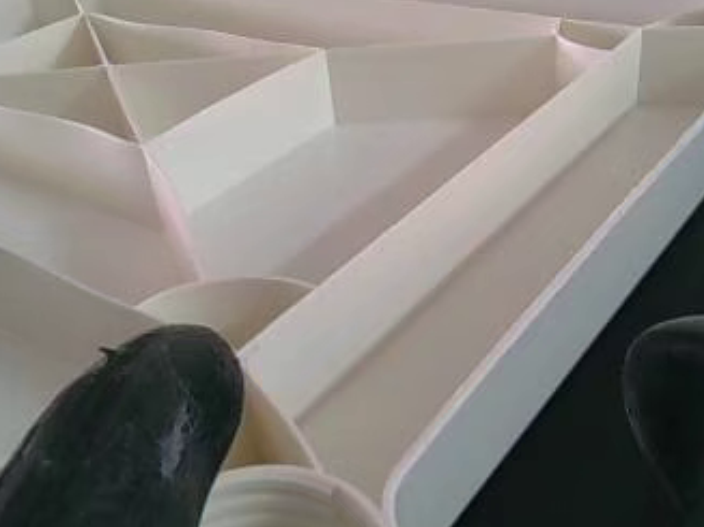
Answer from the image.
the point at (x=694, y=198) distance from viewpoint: 27.8 cm
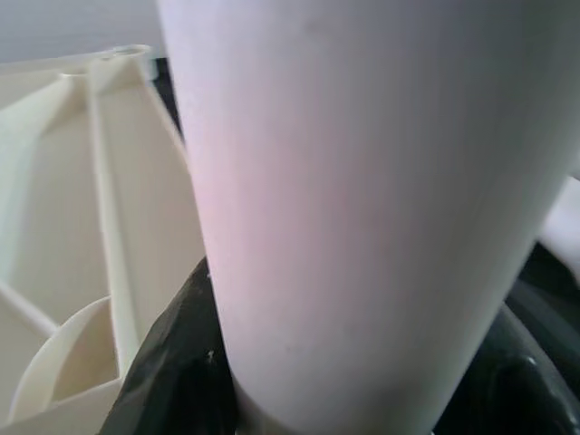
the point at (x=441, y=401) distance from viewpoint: 6.1 cm
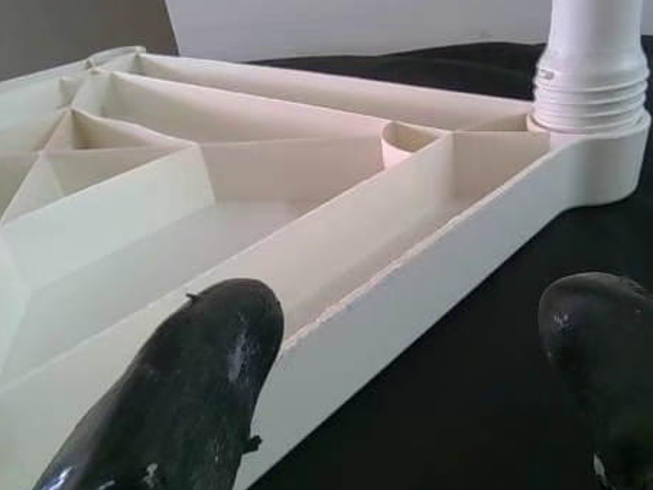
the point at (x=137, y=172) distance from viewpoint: 27.3 cm
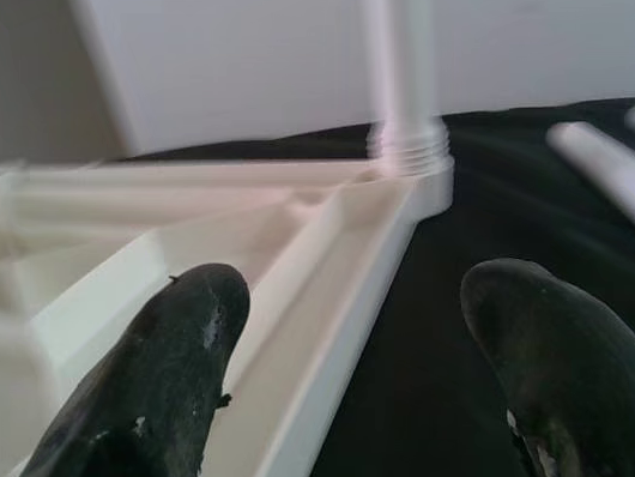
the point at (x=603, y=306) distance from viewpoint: 7.5 cm
